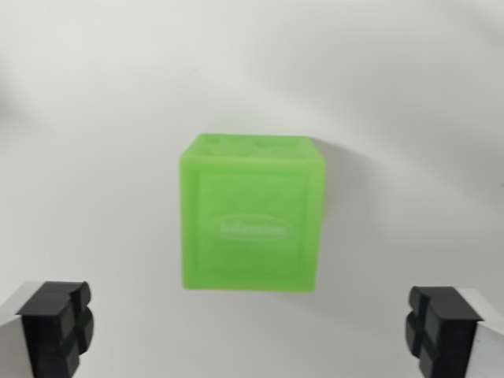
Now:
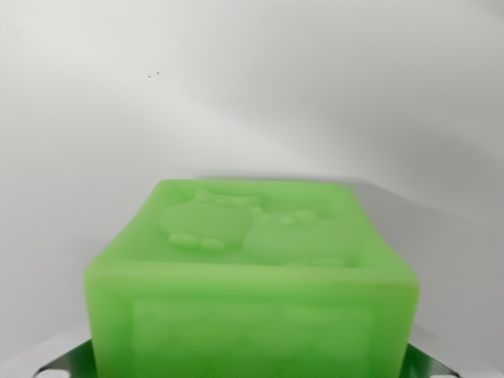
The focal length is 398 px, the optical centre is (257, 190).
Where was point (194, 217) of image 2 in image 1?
[222, 151]
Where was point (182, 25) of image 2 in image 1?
[210, 41]
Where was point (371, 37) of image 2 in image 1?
[327, 49]
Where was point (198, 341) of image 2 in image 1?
[226, 211]
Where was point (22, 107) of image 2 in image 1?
[109, 92]
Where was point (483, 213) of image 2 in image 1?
[401, 162]
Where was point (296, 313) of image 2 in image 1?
[276, 195]
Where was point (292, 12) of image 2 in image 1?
[278, 34]
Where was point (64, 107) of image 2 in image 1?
[135, 92]
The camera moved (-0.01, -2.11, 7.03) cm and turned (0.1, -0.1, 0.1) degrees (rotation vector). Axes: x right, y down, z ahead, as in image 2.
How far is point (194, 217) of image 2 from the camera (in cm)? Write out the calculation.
Same point in image 1: (222, 151)
Lens distortion: small
Without the rotation = (222, 151) rotated by (-0.1, 0.1, -0.1) degrees = (223, 152)
Parallax in y = 152 − 217 = -65 px
Pixels from centre = 152 − 190 = -38 px
Depth = (focal length × move down − pixels from centre × move ahead) ÷ parallax = (398 × (-2.11) − (-38) × 7.03) ÷ (-65) = (-839.78 − (-267.14)) ÷ (-65) = -572.64 ÷ (-65) = 8.8 cm
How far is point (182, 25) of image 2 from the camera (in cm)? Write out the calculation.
Same point in image 1: (210, 41)
Lens distortion: small
Without the rotation = (210, 41) rotated by (-0.1, 0.1, -0.1) degrees = (210, 42)
Parallax in x = 210 − 182 = 28 px
Pixels from centre = 210 − 257 = -47 px
Depth = (focal length × move right − pixels from centre × move ahead) ÷ parallax = (398 × (-0.01) − (-47) × 7.03) ÷ 28 = (-3.98 − (-330.41)) ÷ 28 = 326.43 ÷ 28 = 11.7 cm
